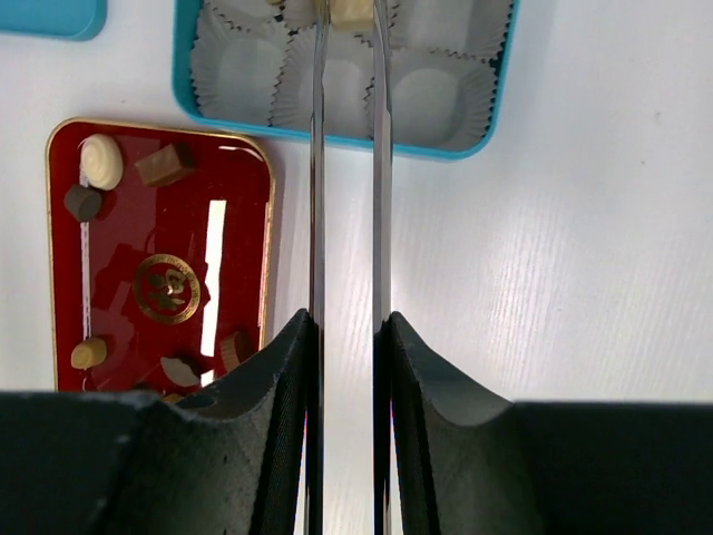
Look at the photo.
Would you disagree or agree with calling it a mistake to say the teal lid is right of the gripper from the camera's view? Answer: Agree
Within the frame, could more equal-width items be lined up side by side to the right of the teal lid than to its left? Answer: Yes
